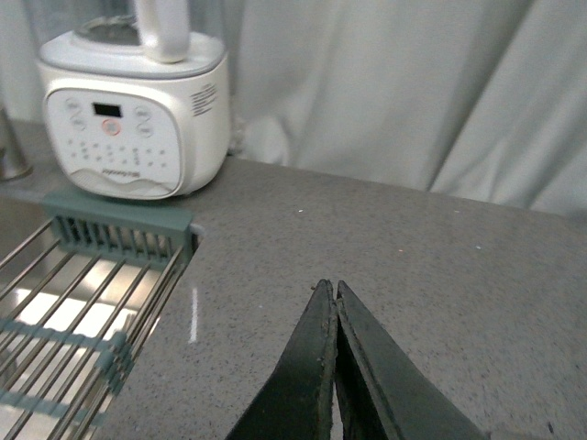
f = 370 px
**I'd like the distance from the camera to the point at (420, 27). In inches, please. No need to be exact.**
17 inches.

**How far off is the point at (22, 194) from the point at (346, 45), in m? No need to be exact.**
0.48 metres.

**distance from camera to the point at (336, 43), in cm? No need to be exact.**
49 centimetres.

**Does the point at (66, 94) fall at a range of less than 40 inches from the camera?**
Yes.

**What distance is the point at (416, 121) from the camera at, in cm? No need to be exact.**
52 centimetres.

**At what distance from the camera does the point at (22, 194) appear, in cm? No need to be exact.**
49 centimetres.

